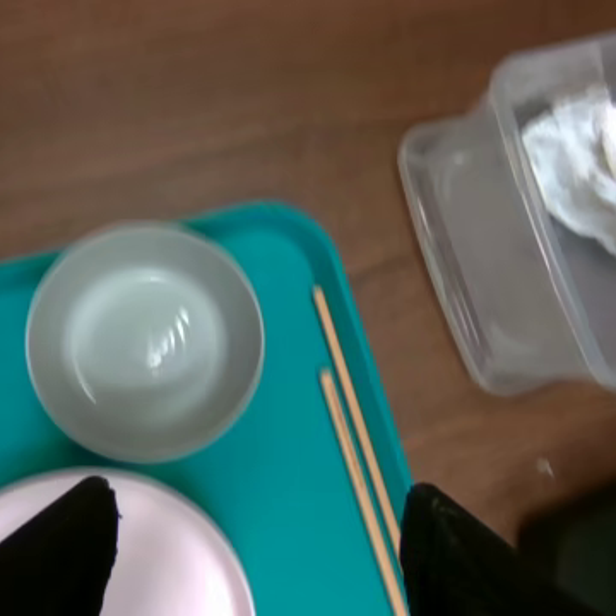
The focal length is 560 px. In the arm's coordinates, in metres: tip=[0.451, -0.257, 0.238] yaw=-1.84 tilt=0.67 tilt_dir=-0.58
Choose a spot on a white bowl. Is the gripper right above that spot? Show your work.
White bowl: pixel (144, 339)
Where the gripper would land: (167, 438)
Error right in the picture: about -0.014 m
Error up in the picture: about 0.054 m
Picture right, in the arm's axes = (cos(yaw), sin(yaw)) = (cos(-1.84), sin(-1.84)) = (-0.266, -0.964)
Picture up, in the arm's axes = (-sin(yaw), cos(yaw)) = (0.964, -0.266)
Move = error right * picture right + error up * picture up = -0.014 * (-0.266, -0.964) + 0.054 * (0.964, -0.266) = (0.056, -0.001) m
Target = tip + move = (0.451, -0.257) + (0.056, -0.001) = (0.507, -0.258) m
Length of the move = sqrt(0.056^2 + (-0.001)^2) = 0.056 m
Lined up (within 0.02 m)? 0.056 >= 0.02, so no
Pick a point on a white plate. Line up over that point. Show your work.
White plate: pixel (178, 574)
Where the gripper would land: (167, 438)
Error right in the picture: about 0.009 m
Error up in the picture: about -0.075 m
Picture right, in the arm's axes = (cos(yaw), sin(yaw)) = (cos(-1.84), sin(-1.84)) = (-0.266, -0.964)
Picture up, in the arm's axes = (-sin(yaw), cos(yaw)) = (0.964, -0.266)
Move = error right * picture right + error up * picture up = 0.009 * (-0.266, -0.964) + (-0.075) * (0.964, -0.266) = (-0.075, 0.011) m
Target = tip + move = (0.451, -0.257) + (-0.075, 0.011) = (0.376, -0.246) m
Length of the move = sqrt((-0.075)^2 + 0.011^2) = 0.076 m
Lined up already (within 0.02 m)? 0.076 >= 0.02, so no
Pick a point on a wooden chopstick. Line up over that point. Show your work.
Wooden chopstick: pixel (325, 375)
Where the gripper would land: (167, 438)
Error right in the picture: about 0.098 m
Error up in the picture: about 0.035 m
Picture right, in the arm's axes = (cos(yaw), sin(yaw)) = (cos(-1.84), sin(-1.84)) = (-0.266, -0.964)
Picture up, in the arm's axes = (-sin(yaw), cos(yaw)) = (0.964, -0.266)
Move = error right * picture right + error up * picture up = 0.098 * (-0.266, -0.964) + 0.035 * (0.964, -0.266) = (0.008, -0.104) m
Target = tip + move = (0.451, -0.257) + (0.008, -0.104) = (0.459, -0.361) m
Length of the move = sqrt(0.008^2 + (-0.104)^2) = 0.104 m
Lined up already (within 0.02 m)? 0.104 >= 0.02, so no
